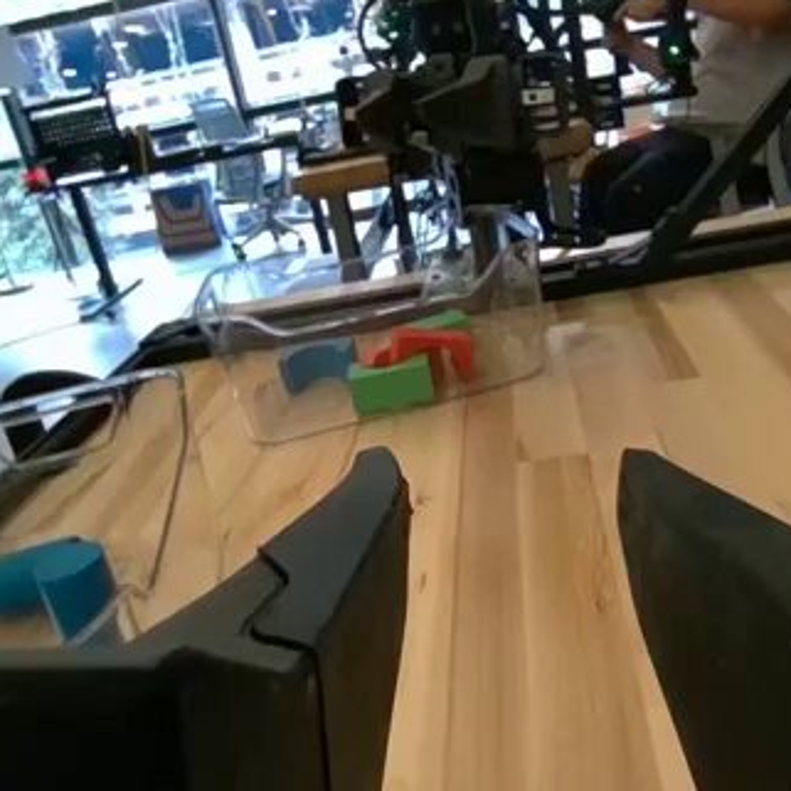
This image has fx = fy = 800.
tool tip to the green block at <390, 388>, distance please
Answer:
~41.3 cm
